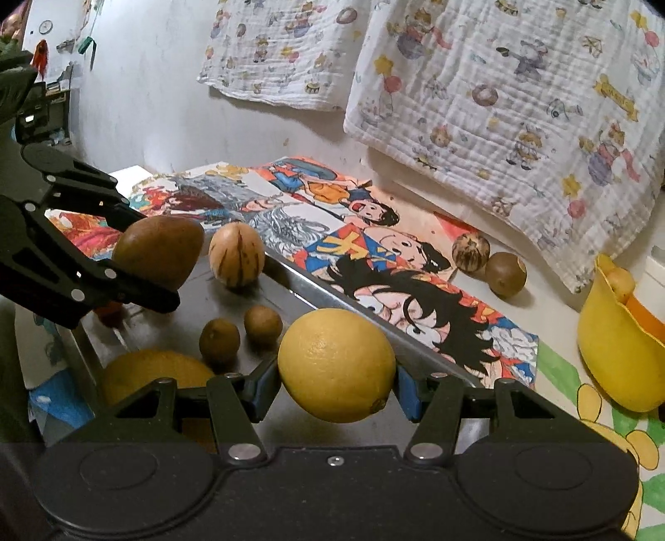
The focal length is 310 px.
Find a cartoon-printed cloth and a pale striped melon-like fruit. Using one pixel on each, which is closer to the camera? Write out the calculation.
Cartoon-printed cloth: pixel (374, 250), depth ≈ 35.8 cm
Pale striped melon-like fruit: pixel (236, 260), depth ≈ 23.4 cm
Compare the depths: 23.4 < 35.8
Closer: pale striped melon-like fruit
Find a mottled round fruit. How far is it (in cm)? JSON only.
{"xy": [470, 246], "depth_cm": 35.5}
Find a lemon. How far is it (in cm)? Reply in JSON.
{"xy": [337, 365], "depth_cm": 11.6}
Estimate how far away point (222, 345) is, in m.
0.18
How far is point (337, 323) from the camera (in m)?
0.13
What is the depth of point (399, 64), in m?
0.35
